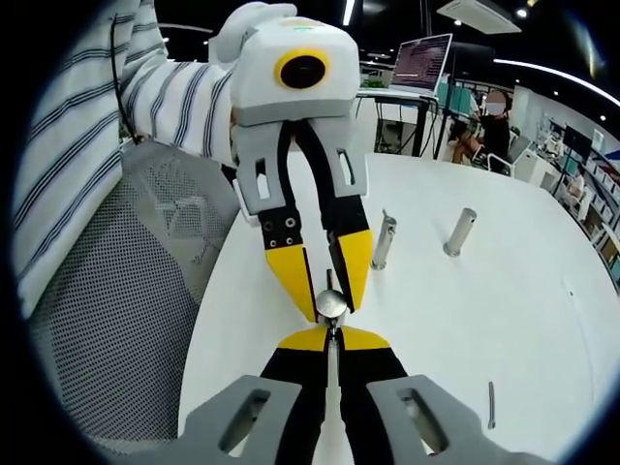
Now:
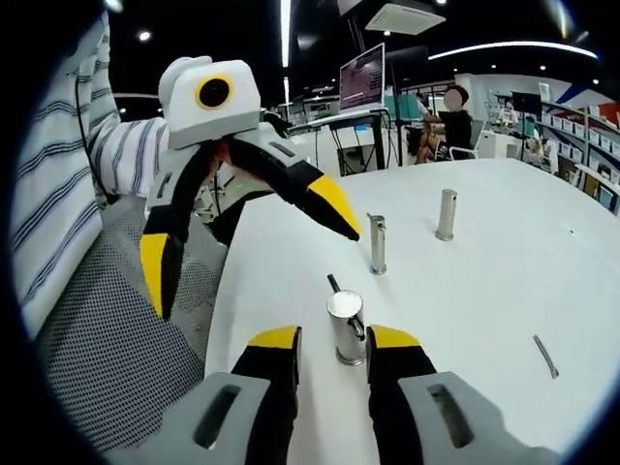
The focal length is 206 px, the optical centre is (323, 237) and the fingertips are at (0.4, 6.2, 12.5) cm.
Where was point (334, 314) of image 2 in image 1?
[319, 310]
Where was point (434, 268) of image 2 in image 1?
[429, 281]
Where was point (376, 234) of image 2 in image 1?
[384, 235]
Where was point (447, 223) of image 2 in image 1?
[457, 240]
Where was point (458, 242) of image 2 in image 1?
[462, 262]
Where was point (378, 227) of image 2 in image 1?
[388, 229]
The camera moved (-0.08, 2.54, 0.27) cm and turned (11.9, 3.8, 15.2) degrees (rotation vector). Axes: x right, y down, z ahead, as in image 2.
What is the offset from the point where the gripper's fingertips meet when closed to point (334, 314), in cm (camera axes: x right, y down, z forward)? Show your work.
Same point in image 1: (319, 310)
Lens distortion: small
With the camera's turn undone = (319, 310) rotated by (-11.9, -3.8, -15.2) degrees = (332, 363)
Disparity in y = 363 - 314 = 49 px
Pixels from centre = 363 - 237 = 126 px
Depth = (focal length * move down - pixels from centre * move ahead) / disparity = (206 * 2.54 - 126 * 0.27) / 49 = (523.24 - 34.02) / 49 = 489.22 / 49 = 10.0 cm
Right of the camera ~ 0.6 cm
Down from the camera ~ 4.0 cm
Offset = (right, down, depth) - fingertips = (0.6, 4.0, 10.0) - (0.4, 6.2, 12.5) = (0.2, -2.2, -2.5) cm
Is that point where the fingertips would close? no
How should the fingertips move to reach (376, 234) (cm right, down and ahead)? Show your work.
Same point in image 1: (384, 235)
Lens distortion: small
With the camera's turn undone = (384, 235) rotated by (-11.9, -3.8, -15.2) degrees = (373, 263)
Disparity in y = 263 - 234 = 29 px
Pixels from centre = 263 - 237 = 26 px
Depth = (focal length * move down - pixels from centre * move ahead) / disparity = (206 * 2.54 - 26 * 0.27) / 29 = (523.24 - 7.02) / 29 = 516.22 / 29 = 17.8 cm
Right of the camera = (x - centre x) * depth / focal length = (376 - 323) * 17.8 / 206 = 4.6 cm
Down from the camera = (y - centre y) * depth / focal length = (234 - 237) * 17.8 / 206 = -0.3 cm
Offset = (right, down, depth) - fingertips = (4.6, -0.3, 17.8) - (0.4, 6.2, 12.5) = (4.2, -6.5, 5.3) cm
Is that point where the fingertips would close? no
